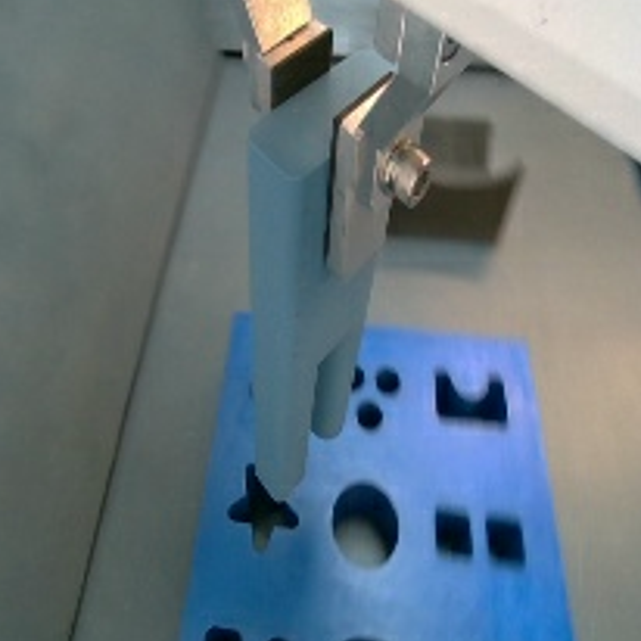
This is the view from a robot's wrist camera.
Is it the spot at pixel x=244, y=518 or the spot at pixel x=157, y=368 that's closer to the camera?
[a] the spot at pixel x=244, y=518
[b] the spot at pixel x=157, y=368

a

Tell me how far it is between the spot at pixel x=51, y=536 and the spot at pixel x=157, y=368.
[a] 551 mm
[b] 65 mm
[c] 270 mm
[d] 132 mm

d

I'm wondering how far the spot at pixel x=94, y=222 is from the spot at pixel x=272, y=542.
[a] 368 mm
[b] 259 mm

b

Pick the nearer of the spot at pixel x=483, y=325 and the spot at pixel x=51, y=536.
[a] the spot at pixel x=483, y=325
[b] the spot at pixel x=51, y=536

b

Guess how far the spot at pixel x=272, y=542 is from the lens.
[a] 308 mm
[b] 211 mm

a

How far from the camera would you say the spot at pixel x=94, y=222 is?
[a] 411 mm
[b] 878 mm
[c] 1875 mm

a

